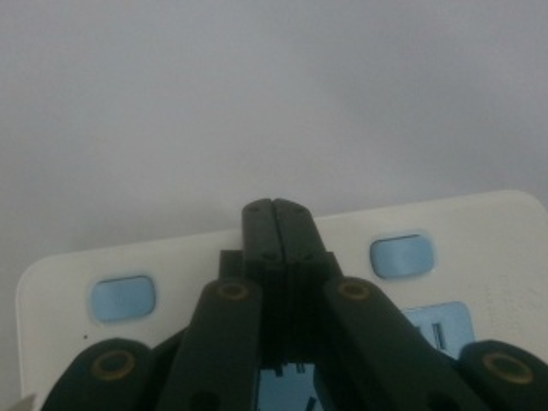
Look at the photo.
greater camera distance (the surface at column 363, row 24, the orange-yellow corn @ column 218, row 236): Not in this picture
Euclidean distance the surface at column 411, row 257 to the surface at column 120, row 117 (meters): 0.117
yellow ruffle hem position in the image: No yellow ruffle hem in this image
white power strip (x, y): column 478, row 257
further back: the surface at column 327, row 362 or the surface at column 185, row 303: surface at column 185, row 303
